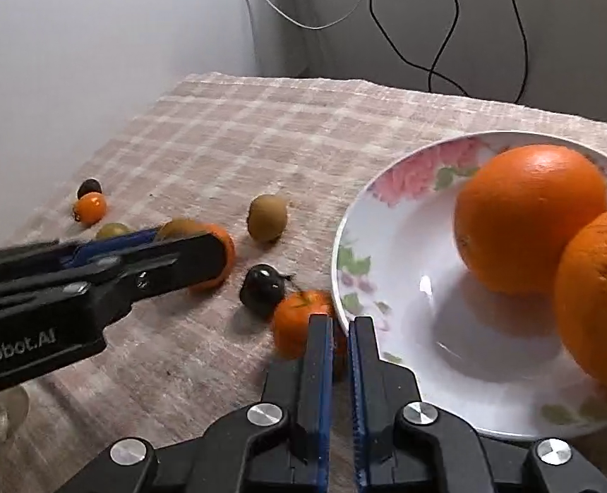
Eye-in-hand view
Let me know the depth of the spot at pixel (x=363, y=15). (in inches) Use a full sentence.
The depth of the spot at pixel (x=363, y=15) is 22.9 in.
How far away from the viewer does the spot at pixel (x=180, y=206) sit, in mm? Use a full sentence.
Seen from the camera, the spot at pixel (x=180, y=206) lies at a depth of 315 mm.
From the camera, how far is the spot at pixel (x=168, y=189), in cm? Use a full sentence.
Seen from the camera, the spot at pixel (x=168, y=189) lies at a depth of 33.4 cm.
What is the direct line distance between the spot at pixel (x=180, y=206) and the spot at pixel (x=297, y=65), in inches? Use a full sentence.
The spot at pixel (x=180, y=206) and the spot at pixel (x=297, y=65) are 19.4 in apart.
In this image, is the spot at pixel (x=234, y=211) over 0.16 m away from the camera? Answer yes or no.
yes
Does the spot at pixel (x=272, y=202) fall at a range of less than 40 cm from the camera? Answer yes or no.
yes
